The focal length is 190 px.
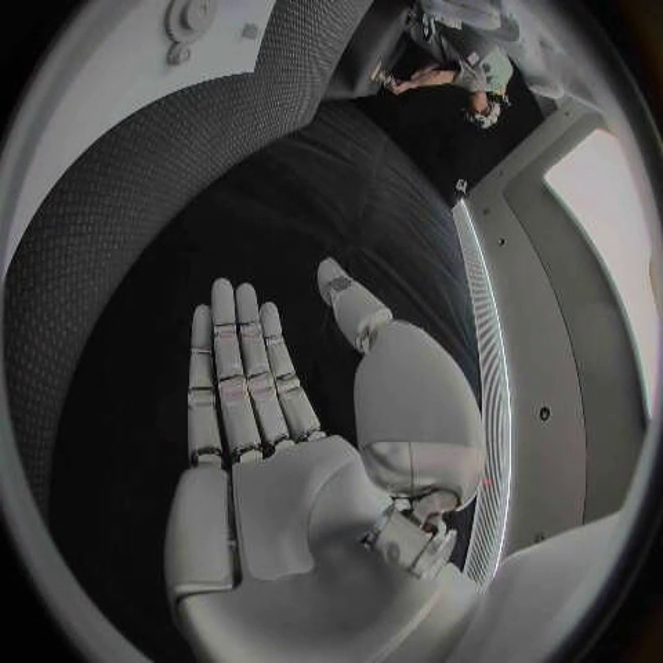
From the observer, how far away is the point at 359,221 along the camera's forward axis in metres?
1.067

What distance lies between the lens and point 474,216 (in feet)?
7.760

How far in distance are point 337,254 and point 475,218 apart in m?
3.106

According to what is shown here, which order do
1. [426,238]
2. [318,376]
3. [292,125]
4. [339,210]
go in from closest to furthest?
[292,125], [318,376], [339,210], [426,238]

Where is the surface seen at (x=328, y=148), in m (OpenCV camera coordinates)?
(0.009, -1.078, 1.129)

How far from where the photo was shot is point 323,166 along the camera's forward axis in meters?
1.035

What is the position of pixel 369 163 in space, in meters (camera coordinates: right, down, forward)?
(0.382, -1.200, 1.395)

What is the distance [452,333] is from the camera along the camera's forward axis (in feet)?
4.543

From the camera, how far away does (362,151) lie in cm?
140.8

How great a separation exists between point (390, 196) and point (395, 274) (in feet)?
2.300

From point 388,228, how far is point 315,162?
2.060ft

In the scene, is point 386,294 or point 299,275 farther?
point 386,294

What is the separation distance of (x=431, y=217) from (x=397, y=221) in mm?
932

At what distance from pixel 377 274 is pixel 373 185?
731mm

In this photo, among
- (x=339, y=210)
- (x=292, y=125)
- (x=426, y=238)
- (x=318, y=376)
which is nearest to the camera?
(x=292, y=125)

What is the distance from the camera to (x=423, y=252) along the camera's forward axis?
145.1 cm

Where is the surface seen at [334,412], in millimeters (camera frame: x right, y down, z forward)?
(29, 233, 642)

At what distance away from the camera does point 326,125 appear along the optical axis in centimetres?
123.8

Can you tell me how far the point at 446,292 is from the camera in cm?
152.3

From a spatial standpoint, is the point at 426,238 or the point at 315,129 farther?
the point at 426,238

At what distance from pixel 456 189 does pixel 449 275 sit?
2105 mm

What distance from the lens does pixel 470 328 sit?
1656mm
